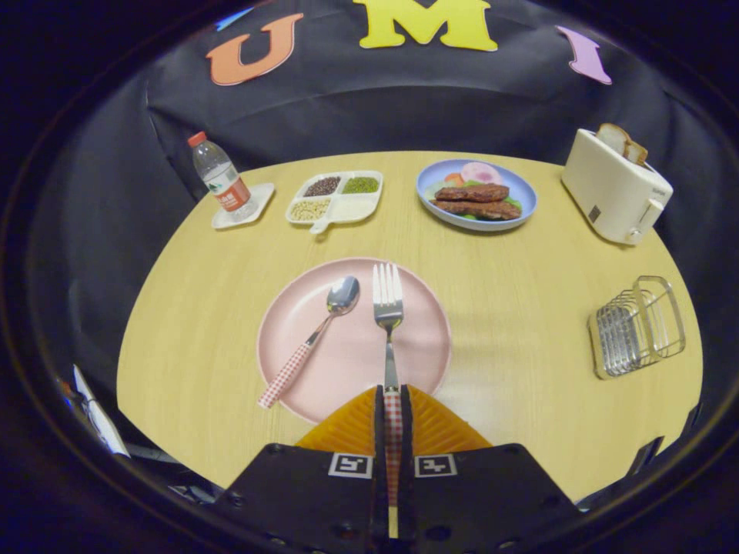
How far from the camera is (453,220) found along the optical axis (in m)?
0.32

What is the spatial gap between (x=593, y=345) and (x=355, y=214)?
1.301 feet

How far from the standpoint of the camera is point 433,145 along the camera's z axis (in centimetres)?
57.5

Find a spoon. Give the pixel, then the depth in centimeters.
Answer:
(315, 334), 26.0 centimeters

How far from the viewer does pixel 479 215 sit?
1.053 ft

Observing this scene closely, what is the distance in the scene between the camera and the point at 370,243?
0.35 metres

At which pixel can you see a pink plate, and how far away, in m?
(428, 338), 0.243 m

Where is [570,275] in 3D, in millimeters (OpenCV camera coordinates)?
(282, -5, 265)

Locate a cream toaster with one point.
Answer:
(613, 189)

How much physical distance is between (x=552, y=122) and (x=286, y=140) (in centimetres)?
77.0

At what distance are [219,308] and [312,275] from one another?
0.539 feet

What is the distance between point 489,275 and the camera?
0.947 ft

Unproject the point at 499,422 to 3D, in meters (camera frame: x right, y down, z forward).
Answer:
(0.124, 0.166, 0.178)

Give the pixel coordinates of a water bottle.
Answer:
(221, 178)

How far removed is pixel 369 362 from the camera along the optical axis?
0.24 metres

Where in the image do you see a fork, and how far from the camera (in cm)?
[389,308], 19.7 cm

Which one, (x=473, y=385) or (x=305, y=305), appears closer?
(x=473, y=385)

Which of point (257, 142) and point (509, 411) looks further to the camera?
point (257, 142)

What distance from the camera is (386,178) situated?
0.45 meters

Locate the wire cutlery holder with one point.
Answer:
(636, 326)

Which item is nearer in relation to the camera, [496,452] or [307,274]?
[496,452]

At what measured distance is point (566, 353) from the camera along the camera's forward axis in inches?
8.07

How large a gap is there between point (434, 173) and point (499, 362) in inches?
14.74
